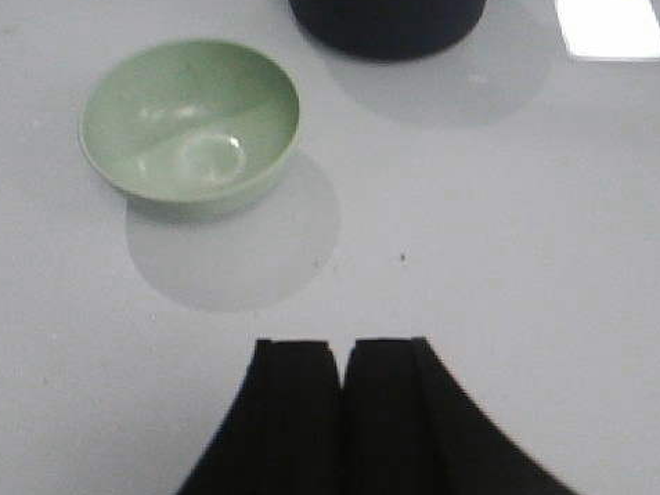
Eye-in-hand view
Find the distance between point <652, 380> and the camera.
approximately 39.4cm
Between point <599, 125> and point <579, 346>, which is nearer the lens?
point <579, 346>
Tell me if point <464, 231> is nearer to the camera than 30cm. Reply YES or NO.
NO
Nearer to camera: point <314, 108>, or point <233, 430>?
point <233, 430>
